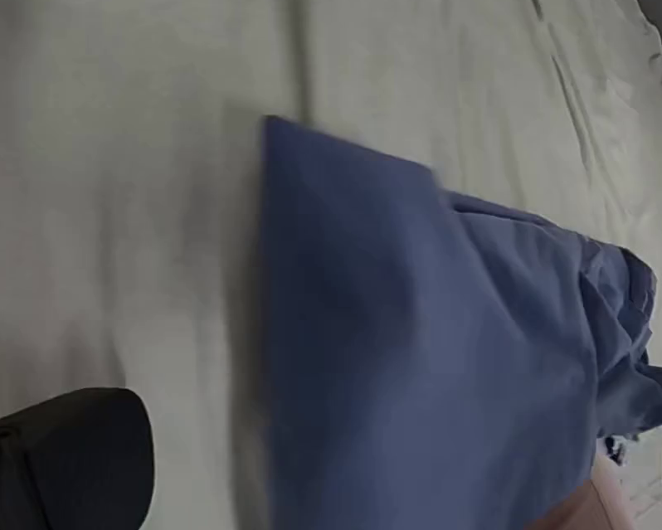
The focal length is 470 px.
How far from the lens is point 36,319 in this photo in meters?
0.097

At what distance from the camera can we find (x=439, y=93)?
8.71 inches

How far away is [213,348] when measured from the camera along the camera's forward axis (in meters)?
0.129

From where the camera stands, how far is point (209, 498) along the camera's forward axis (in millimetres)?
121

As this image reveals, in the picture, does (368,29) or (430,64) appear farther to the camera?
(430,64)

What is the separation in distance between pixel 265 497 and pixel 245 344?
4.7 centimetres

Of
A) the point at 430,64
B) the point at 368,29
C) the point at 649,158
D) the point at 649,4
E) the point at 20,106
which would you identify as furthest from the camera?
the point at 649,4

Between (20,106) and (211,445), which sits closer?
(20,106)

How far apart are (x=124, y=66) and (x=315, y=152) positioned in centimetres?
6.4

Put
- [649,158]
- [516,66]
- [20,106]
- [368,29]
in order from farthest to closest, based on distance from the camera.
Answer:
[649,158], [516,66], [368,29], [20,106]

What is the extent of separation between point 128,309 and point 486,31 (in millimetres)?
273

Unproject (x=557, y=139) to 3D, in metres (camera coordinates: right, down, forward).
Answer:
(0.180, -0.096, 0.338)

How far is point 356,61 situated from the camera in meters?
0.180

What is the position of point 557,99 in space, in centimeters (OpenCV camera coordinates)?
(19.2, -13.6, 35.2)

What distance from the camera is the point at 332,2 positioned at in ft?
0.565

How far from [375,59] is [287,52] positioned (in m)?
0.050

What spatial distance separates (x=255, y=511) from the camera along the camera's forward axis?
0.131 meters

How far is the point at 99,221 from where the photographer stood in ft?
0.359

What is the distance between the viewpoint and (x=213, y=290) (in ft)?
0.428

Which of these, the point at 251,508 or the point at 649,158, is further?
the point at 649,158

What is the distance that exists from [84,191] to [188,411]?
2.41 inches

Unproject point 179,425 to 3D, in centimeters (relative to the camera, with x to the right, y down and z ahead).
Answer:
(-4.0, 4.3, 11.9)

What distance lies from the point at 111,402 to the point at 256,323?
60mm
